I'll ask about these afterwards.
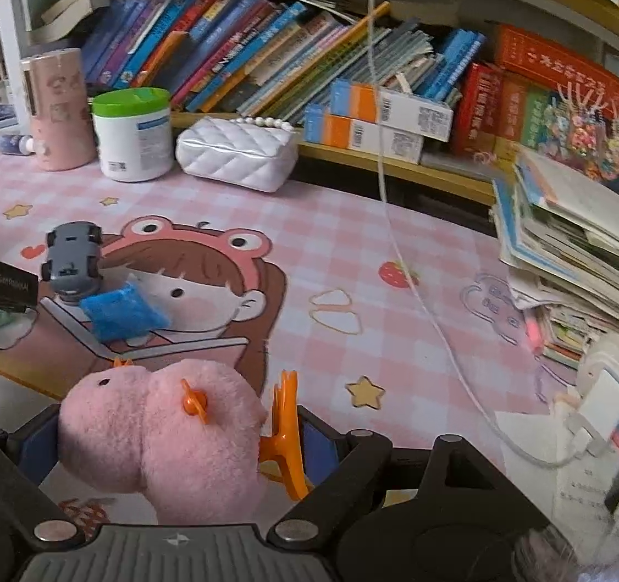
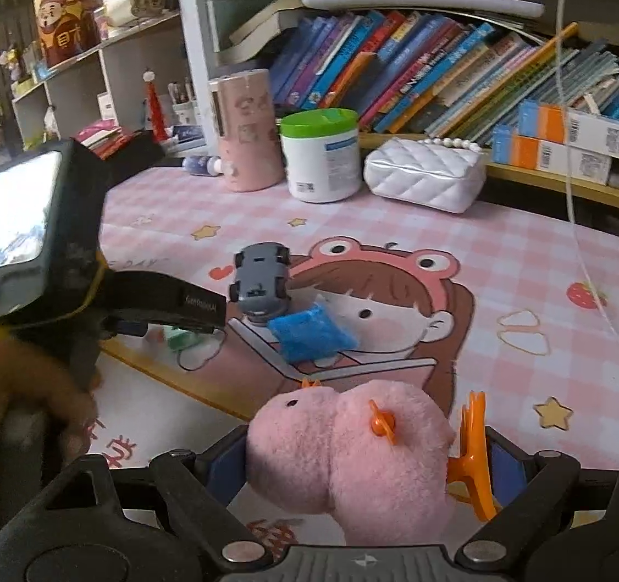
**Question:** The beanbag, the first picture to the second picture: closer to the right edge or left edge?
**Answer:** right edge

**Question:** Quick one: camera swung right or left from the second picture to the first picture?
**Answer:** right

